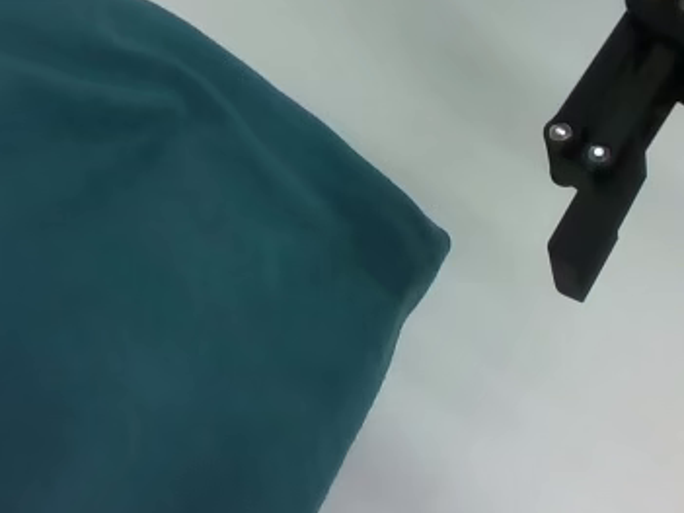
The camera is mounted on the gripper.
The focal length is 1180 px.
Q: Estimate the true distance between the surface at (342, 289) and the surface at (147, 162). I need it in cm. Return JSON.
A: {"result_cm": 7.4}
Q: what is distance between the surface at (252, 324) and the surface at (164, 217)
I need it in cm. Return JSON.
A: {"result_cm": 4.5}
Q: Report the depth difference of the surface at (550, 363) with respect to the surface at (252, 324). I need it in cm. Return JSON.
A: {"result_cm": 6.8}
